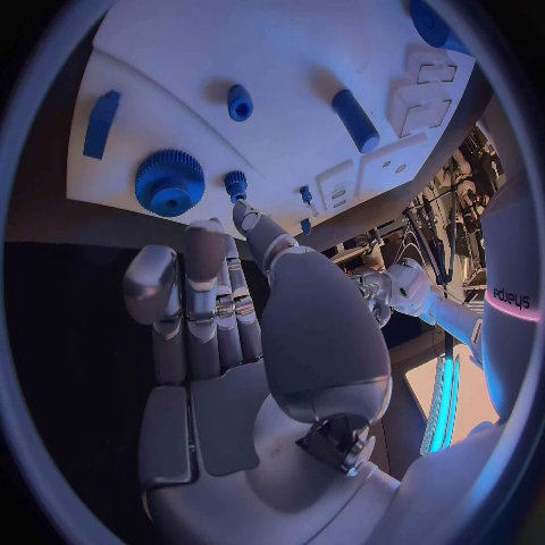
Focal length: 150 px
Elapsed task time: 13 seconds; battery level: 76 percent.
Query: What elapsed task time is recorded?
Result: The recorded elapsed task time is 13 seconds.
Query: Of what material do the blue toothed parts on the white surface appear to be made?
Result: Blue plastic
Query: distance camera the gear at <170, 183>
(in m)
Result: 0.094 m.
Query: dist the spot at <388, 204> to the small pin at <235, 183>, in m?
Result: 0.457 m.
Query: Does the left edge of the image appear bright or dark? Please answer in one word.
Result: Dark
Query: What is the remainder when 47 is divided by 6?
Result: The remainder when 47 is divided by 6 is 5.
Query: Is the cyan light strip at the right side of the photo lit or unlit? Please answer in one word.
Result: Lit
